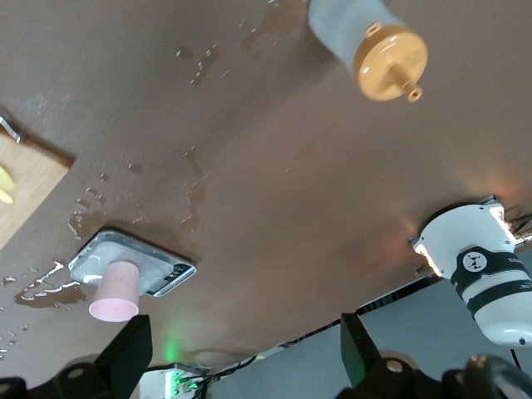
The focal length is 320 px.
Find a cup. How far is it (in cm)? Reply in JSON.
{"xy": [116, 291], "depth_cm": 52.1}
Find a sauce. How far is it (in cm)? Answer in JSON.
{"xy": [365, 35], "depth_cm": 25.0}
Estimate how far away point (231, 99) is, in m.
0.420
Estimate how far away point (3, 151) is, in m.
0.416
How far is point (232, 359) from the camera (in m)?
1.134
